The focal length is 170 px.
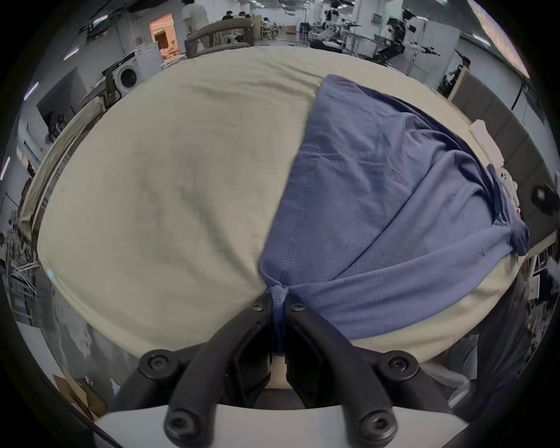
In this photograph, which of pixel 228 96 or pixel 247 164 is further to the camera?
pixel 228 96

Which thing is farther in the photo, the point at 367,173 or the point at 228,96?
the point at 228,96

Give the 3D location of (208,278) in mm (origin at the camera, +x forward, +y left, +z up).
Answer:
(112, 53, -41)

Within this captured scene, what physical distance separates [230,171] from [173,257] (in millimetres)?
91

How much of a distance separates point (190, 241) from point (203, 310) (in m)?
0.055

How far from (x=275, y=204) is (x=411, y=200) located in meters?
0.144

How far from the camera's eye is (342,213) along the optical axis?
0.133 meters

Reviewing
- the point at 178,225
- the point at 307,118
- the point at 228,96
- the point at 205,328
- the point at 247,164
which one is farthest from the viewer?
the point at 228,96

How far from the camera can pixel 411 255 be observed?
0.120m

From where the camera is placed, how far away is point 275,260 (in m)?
0.119

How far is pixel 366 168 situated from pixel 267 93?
188 millimetres

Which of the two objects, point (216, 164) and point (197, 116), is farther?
point (197, 116)

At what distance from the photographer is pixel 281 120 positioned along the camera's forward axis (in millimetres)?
172

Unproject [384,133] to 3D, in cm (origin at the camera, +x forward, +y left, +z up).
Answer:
(16.7, -13.6, 11.9)

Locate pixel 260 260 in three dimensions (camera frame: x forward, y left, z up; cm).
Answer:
(12.0, 1.5, -2.7)

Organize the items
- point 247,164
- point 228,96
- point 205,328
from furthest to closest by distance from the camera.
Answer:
point 228,96 > point 247,164 > point 205,328

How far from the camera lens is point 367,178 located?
0.146 meters

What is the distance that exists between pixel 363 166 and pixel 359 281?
112 mm

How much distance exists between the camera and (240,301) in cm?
10.9

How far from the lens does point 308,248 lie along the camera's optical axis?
122 millimetres

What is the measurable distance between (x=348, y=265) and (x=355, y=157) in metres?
0.110

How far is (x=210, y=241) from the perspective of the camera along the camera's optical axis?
0.394 ft

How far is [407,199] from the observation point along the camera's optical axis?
14.0 centimetres
